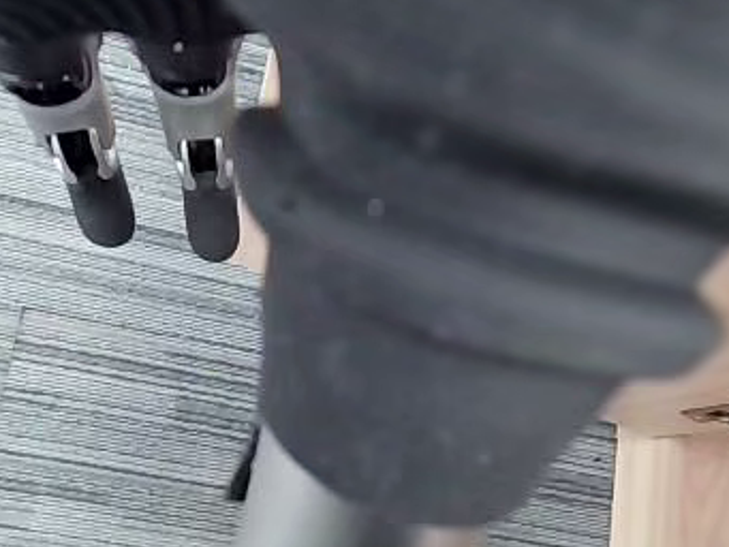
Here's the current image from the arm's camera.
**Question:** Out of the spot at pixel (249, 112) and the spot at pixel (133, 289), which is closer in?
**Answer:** spot at pixel (249, 112)

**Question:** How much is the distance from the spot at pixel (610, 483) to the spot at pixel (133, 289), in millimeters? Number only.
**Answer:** 490

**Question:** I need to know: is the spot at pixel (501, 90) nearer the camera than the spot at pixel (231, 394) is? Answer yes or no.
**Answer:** yes

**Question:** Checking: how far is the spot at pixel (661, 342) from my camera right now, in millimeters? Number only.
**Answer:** 65

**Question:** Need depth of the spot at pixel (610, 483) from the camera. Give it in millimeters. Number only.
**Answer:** 640

